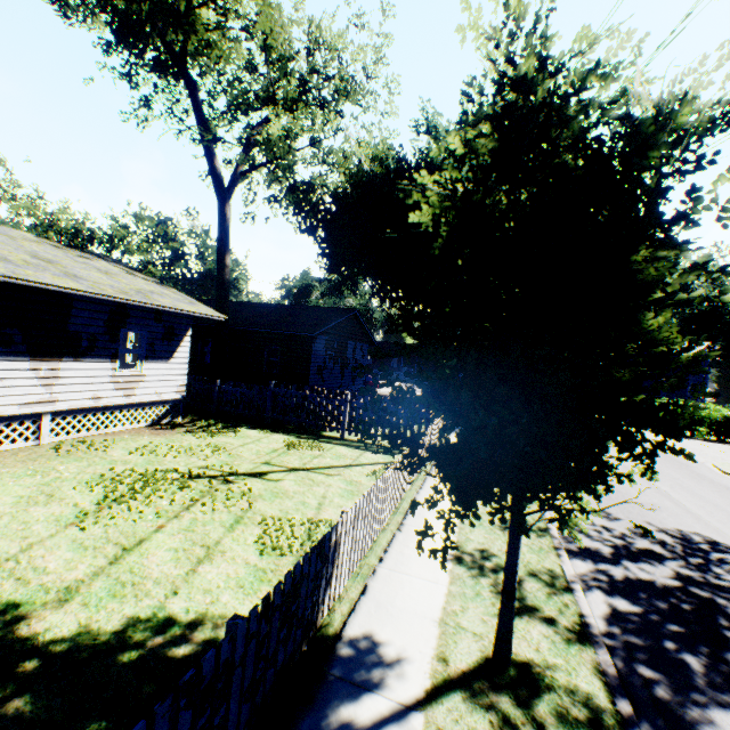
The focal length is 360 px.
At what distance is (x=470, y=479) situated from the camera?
3.76 meters

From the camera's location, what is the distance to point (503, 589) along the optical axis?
4.38 meters

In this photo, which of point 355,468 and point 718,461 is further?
point 718,461

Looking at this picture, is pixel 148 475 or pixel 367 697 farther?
pixel 148 475

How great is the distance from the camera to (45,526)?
21.1 ft

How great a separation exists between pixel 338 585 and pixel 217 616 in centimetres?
163

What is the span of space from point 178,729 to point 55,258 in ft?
47.3

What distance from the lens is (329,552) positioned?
4.81m

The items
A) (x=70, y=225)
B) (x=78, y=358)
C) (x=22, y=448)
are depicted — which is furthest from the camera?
(x=70, y=225)

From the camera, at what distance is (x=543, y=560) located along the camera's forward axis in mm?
6887

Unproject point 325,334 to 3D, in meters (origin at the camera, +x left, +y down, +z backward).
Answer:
(2.43, -1.86, -22.52)

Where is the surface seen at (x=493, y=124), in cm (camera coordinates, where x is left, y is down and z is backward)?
(-147, -274, -417)

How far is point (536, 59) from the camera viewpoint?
3697 millimetres

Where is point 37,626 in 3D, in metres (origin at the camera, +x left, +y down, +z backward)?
(3.87, 3.09, -4.31)

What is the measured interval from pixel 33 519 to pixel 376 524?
626 centimetres

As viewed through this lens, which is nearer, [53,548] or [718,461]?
[53,548]

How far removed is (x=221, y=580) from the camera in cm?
550

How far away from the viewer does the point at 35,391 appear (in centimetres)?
1027

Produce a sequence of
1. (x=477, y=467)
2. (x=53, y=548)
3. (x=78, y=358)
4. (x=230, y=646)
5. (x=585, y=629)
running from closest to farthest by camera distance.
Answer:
(x=230, y=646)
(x=477, y=467)
(x=585, y=629)
(x=53, y=548)
(x=78, y=358)

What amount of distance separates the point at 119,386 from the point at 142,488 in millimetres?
5840

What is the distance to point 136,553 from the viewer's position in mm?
5926

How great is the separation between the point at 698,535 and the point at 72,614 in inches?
507

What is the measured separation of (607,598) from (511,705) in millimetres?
3405
